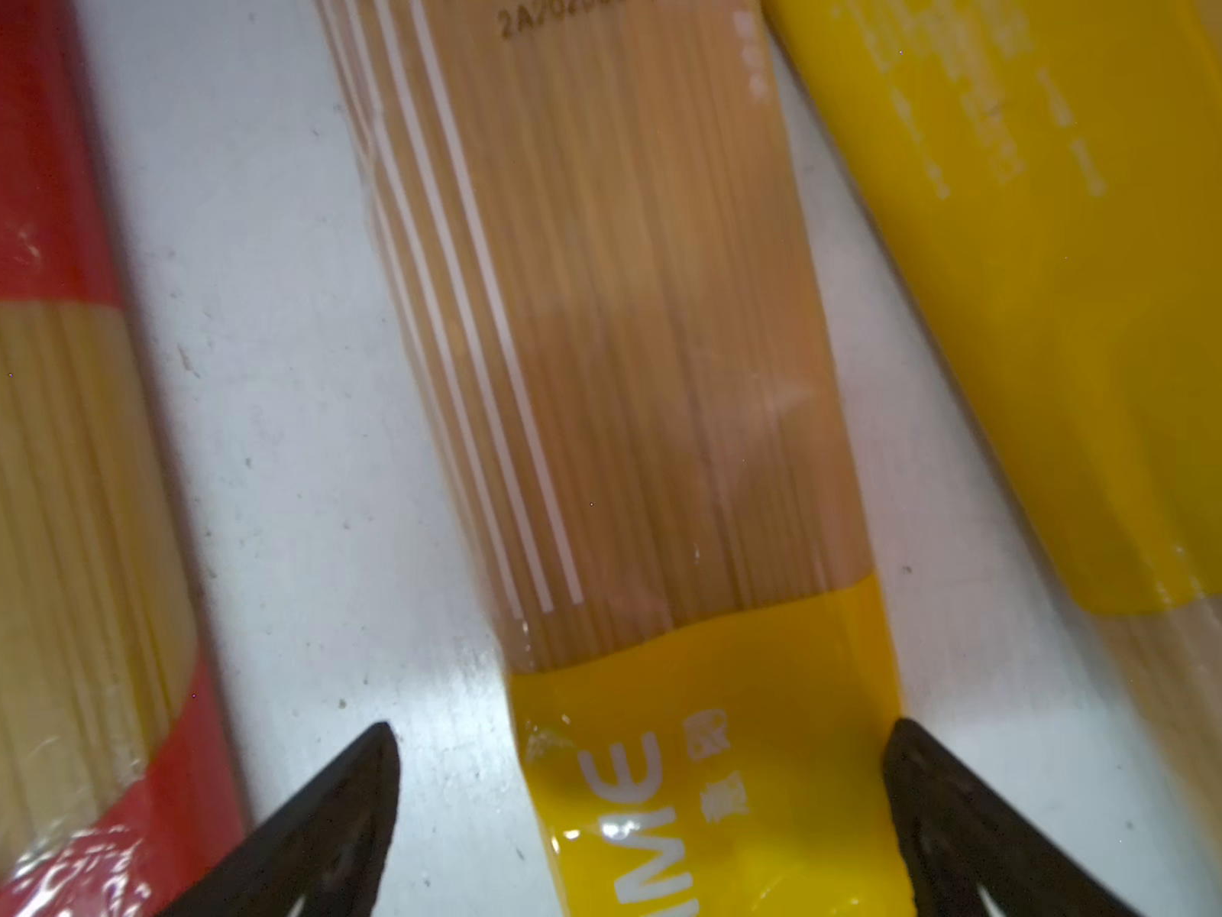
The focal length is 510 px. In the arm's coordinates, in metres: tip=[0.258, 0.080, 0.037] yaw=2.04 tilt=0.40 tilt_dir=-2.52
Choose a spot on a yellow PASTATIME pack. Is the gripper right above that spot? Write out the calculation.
Yellow PASTATIME pack: at (700, 750)
Spot straight below the gripper: (642, 751)
Error right in the picture ≈ 0.011 m
Error up in the picture ≈ 0.001 m
Picture right, in the arm's axes = (cos(yaw), sin(yaw)) = (cos(2.04), sin(2.04)) = (-0.452, 0.892)
Picture up, in the arm's axes = (-sin(yaw), cos(yaw)) = (-0.892, -0.452)
Move = error right × picture right + error up × picture up = 0.011 × (-0.452, 0.892) + 0.001 × (-0.892, -0.452) = (-0.006, 0.009) m
New position = tip + move = (0.258, 0.080) + (-0.006, 0.009) = (0.252, 0.089) m
Length of the move = √((-0.006)² + 0.009²) = 0.011 m
Lined up (within 0.02 m)? 0.011 < 0.02, so yes
